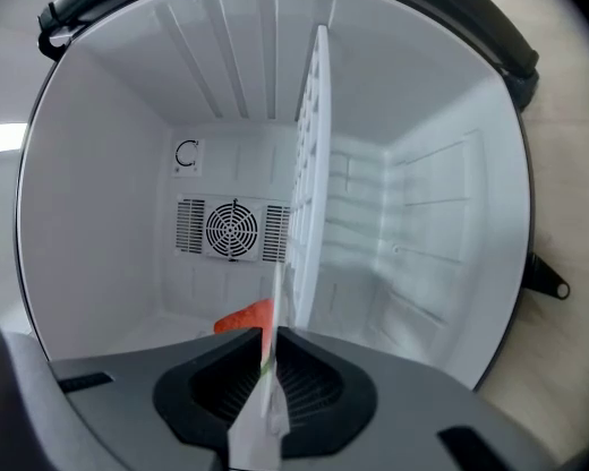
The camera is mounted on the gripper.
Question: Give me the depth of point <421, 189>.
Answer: 208 mm

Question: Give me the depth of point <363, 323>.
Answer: 288 mm

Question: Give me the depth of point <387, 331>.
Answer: 229 mm

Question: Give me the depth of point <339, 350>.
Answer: 74 mm

